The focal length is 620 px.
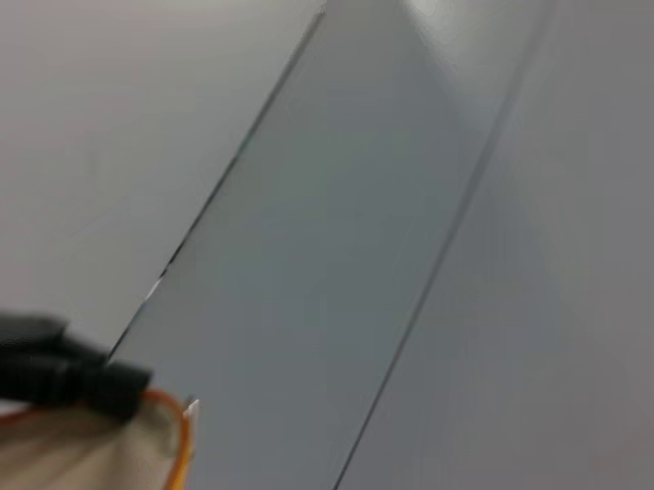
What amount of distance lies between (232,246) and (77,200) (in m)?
0.199

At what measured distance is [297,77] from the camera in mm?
945

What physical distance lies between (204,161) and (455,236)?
1.334 ft

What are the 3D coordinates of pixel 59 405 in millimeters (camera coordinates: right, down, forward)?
(-106, 62, 242)

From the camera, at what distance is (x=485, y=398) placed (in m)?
0.557

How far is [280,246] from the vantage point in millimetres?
784

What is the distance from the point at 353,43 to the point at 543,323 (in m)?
0.536

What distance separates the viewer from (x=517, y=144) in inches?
26.85

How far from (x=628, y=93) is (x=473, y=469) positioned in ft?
1.345

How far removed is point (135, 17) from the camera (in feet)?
2.637

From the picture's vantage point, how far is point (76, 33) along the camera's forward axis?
753 mm

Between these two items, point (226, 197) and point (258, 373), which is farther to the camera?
point (226, 197)

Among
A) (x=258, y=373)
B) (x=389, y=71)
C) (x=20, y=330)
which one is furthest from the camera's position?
(x=389, y=71)

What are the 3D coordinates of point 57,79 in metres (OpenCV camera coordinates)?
(-0.329, -0.200, 0.744)

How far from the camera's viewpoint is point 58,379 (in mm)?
236

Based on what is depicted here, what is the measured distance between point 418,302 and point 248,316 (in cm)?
22.1

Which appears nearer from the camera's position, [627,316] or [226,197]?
[627,316]

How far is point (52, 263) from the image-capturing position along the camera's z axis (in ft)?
2.523

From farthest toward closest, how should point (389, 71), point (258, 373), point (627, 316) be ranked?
point (389, 71), point (258, 373), point (627, 316)

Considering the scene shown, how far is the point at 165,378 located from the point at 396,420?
32.2cm

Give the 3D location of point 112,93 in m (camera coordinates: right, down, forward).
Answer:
(-0.281, -0.195, 0.793)

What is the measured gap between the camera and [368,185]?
2.506 ft
